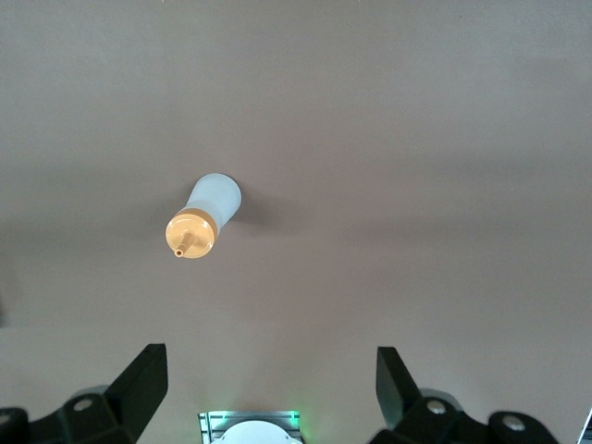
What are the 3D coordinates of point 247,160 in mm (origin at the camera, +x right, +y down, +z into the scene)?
(-73, -91, 516)

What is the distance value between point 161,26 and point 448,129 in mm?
409

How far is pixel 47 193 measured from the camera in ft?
1.742

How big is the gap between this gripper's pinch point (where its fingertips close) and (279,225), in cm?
39.3

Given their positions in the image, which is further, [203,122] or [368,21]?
[203,122]

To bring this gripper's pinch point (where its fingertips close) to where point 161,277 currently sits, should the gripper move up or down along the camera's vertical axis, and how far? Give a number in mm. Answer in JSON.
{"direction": "down", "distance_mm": 28}

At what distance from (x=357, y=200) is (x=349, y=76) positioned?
175 mm

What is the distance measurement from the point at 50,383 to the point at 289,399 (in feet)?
1.468

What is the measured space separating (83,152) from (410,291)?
0.547 m

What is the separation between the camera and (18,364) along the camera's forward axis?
643mm

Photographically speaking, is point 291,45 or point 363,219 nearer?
point 291,45

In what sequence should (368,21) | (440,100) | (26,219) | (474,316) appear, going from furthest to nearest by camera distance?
(474,316) > (26,219) > (440,100) > (368,21)

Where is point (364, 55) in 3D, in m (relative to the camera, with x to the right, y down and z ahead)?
(0.088, -0.221, 0.469)

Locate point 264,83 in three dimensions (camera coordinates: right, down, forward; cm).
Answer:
(-4.6, -18.8, 48.0)

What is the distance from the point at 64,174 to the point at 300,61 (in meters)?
0.377

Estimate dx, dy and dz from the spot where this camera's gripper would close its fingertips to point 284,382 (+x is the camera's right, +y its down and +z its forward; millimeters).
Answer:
(-15, 236, 500)

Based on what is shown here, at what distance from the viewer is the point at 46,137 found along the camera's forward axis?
1.647 feet

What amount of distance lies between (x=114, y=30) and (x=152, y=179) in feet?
0.648

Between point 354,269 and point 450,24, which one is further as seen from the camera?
point 354,269

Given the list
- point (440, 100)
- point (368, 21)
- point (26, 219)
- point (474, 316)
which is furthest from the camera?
point (474, 316)

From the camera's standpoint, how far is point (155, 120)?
495 mm

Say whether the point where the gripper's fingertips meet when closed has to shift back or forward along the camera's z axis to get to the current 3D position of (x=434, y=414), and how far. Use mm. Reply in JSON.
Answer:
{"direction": "back", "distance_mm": 63}

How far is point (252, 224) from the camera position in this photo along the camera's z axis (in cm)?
55.1

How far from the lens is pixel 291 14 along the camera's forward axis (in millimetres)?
451

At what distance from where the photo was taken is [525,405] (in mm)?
692

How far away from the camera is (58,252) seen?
22.28 inches

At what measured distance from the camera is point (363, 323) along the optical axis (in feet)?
2.028
